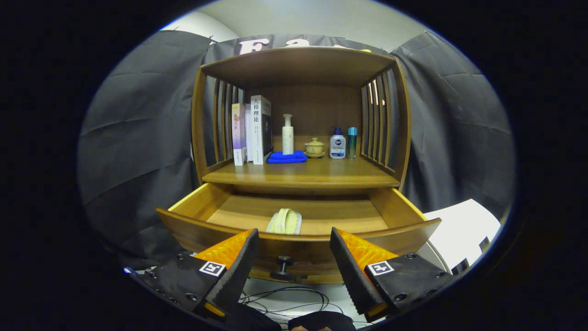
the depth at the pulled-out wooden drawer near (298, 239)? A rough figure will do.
roughly 165 mm
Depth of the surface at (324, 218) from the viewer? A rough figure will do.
roughly 380 mm
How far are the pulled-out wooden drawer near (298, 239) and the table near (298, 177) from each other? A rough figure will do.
roughly 226 mm
